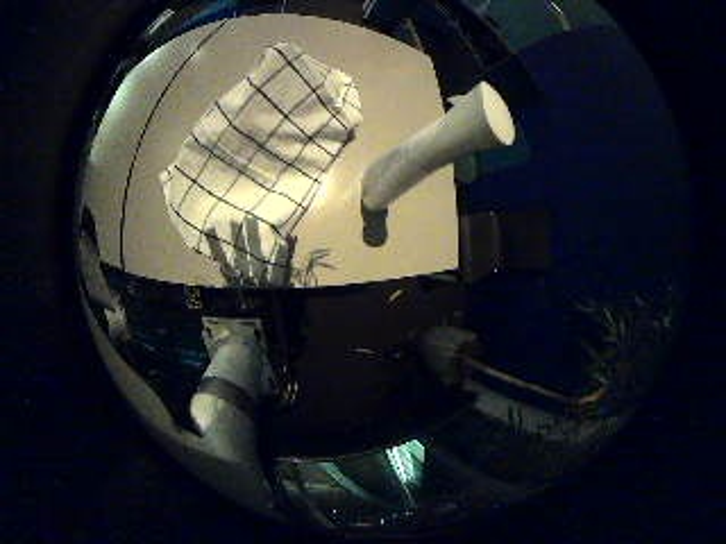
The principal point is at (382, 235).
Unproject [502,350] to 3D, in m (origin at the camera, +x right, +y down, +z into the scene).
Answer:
(1.208, 1.222, 1.251)

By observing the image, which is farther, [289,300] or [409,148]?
[289,300]

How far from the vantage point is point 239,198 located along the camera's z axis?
20.8cm

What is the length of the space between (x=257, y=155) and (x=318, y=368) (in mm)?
1484

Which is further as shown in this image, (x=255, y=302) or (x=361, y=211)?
(x=255, y=302)

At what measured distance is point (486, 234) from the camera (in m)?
1.081

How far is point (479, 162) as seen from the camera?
4.514ft

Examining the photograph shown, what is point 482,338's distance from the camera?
145.9 centimetres

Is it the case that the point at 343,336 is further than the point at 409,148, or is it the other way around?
the point at 343,336

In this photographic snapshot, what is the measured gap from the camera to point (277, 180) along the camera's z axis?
0.247 m

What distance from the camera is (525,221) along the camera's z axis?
98.0 cm

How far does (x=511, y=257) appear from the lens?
109.7 cm

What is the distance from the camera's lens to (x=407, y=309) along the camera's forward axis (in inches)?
55.20

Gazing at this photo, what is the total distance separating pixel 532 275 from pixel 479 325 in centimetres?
79.4

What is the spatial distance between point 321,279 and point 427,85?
67.7 cm

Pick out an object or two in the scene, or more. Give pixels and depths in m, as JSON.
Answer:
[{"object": "checked cloth", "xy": [259, 146], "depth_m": 0.191}]

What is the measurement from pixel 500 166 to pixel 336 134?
4.791ft

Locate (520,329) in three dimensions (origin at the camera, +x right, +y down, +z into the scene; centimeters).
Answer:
(123.1, 89.7, 110.3)
